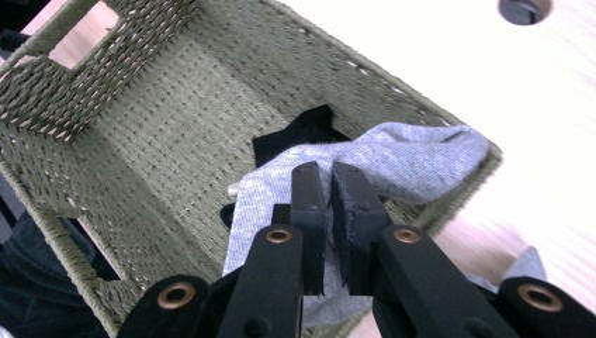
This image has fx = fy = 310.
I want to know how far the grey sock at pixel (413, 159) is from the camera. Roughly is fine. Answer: Close to 5in.
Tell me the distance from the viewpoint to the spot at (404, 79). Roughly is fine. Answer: About 13in.
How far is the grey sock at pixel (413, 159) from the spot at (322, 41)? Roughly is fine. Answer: ~6in
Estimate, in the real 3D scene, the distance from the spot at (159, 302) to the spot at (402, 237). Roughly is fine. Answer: About 2in, straight-line.
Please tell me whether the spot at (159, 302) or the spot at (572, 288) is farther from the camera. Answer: I think the spot at (572, 288).
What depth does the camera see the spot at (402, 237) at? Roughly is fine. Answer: The spot at (402, 237) sits about 3in away.
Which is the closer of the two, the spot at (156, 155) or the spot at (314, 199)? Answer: The spot at (314, 199) sits closer.
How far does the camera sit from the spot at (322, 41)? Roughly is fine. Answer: The depth is 9in.
